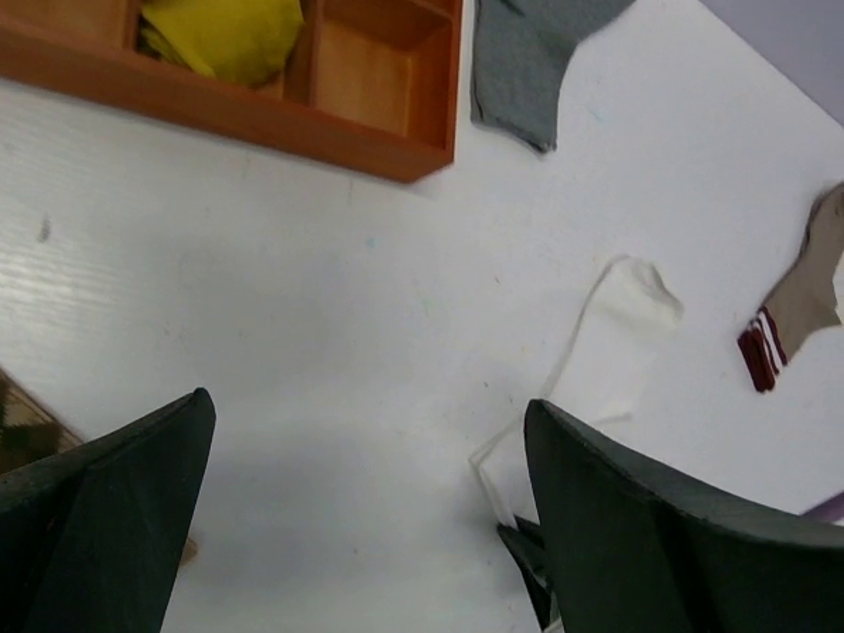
Query: How far forward along the gripper's pointing direction does the white sock sit relative to the gripper's fingertips? [cm]
Result: 24.0
Query: Looking at the image, how far left or right of the fingertips is the white sock? [cm] Positive means right.
Result: 21.2
